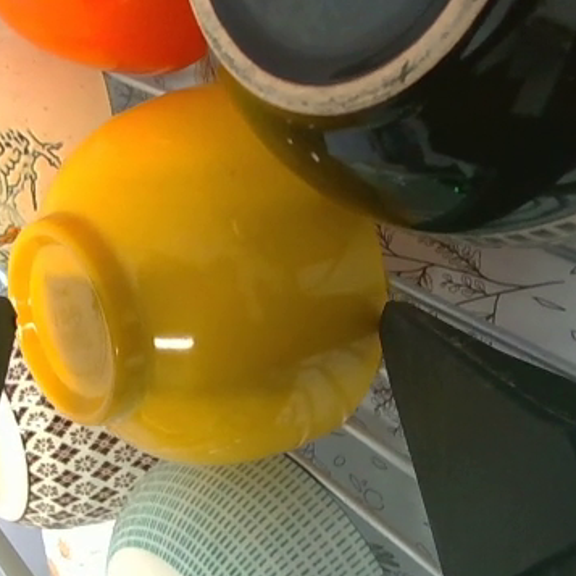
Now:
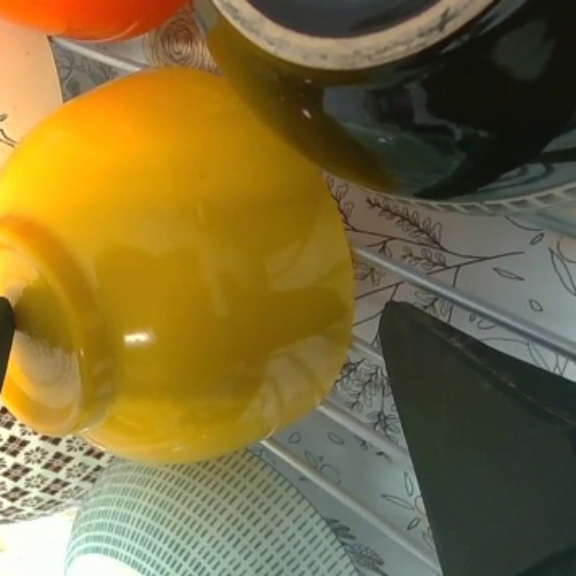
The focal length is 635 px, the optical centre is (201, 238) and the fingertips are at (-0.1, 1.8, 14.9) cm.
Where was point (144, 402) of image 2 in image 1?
[177, 400]
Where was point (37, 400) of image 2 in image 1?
[75, 391]
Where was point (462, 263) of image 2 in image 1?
[502, 291]
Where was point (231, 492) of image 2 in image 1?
[272, 502]
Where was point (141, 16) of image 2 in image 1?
[182, 51]
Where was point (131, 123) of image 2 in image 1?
[167, 137]
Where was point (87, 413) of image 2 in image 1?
[120, 404]
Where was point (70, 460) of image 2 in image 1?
[118, 470]
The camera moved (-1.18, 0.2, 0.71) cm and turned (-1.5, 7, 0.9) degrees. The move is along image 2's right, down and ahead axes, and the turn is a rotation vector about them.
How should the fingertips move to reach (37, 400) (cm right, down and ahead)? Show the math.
In image 1: (75, 391)
Lens distortion: small
With the camera's turn undone = (75, 391) rotated by (1.5, -7, -0.9) degrees = (-5, 381)
Disparity in x = -5 - 37 = -42 px
Pixels from centre = -5 - 201 = -206 px
Depth = (focal length × move right - pixels from centre × move ahead) / disparity = (635 × (-1.18) - (-206) × 0.71) / (-42) = (-749.3 - (-146.26)) / (-42) = -603.04 / (-42) = 14.4 cm
Right of the camera = (x - centre x) × depth / focal length = (37 - 201) × 14.4 / 635 = -3.7 cm
Down from the camera = (y - centre y) × depth / focal length = (400 - 238) × 14.4 / 635 = 3.7 cm
From the fingertips = (right, down, depth) - fingertips = (-3.7, 3.7, 14.4) - (-0.1, 1.8, 14.9) = (-3.6, 1.9, -0.5) cm
If I closed now, would that point be between the fingertips? maybe
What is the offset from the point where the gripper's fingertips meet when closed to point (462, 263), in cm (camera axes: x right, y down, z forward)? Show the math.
In image 1: (502, 291)
Lens distortion: small
With the camera's turn undone = (502, 291) rotated by (1.5, -7, -0.9) degrees = (412, 268)
Disparity in x = 412 - 462 = -50 px
Pixels from centre = 412 - 201 = 211 px
Depth = (focal length × move right - pixels from centre × move ahead) / disparity = (635 × (-1.18) - 211 × 0.71) / (-50) = (-749.3 - 149.81) / (-50) = -899.11 / (-50) = 18.0 cm
Right of the camera = (x - centre x) × depth / focal length = (462 - 201) × 18.0 / 635 = 7.4 cm
Down from the camera = (y - centre y) × depth / focal length = (263 - 238) × 18.0 / 635 = 0.7 cm
From the fingertips = (right, down, depth) - fingertips = (7.4, 0.7, 18.0) - (-0.1, 1.8, 14.9) = (7.5, -1.1, 3.1) cm
If I closed now, would that point be between the fingertips? no
